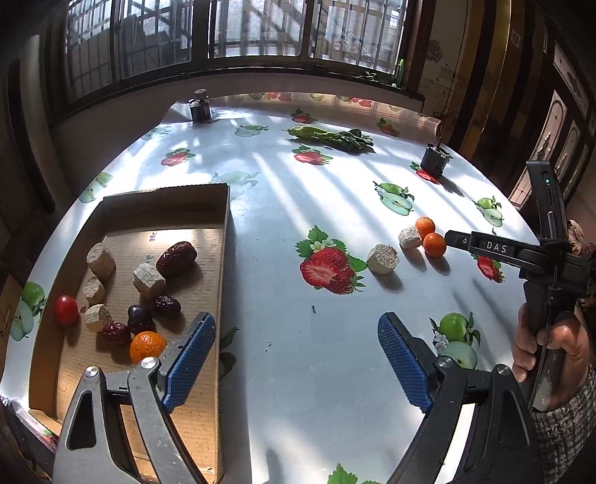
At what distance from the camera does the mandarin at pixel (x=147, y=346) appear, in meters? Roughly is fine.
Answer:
It's roughly 0.13 meters from the lens.
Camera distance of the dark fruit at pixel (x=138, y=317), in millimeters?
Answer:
156 millimeters from the camera.
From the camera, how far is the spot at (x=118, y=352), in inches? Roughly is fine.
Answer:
Around 6 inches.
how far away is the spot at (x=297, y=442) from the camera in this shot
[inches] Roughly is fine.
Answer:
It's roughly 5 inches from the lens.
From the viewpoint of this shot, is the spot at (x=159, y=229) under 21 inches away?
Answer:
yes
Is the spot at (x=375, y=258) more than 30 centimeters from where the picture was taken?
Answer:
no
